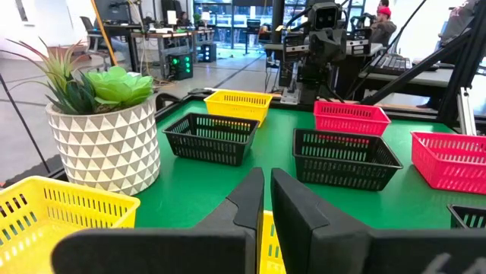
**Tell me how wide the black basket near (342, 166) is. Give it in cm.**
About 15.4 cm across.

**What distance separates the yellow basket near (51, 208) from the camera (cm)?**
It's 28.9 cm away.

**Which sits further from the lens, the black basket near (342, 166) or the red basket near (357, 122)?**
The red basket is further away.

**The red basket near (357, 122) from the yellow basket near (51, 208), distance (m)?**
0.520 m

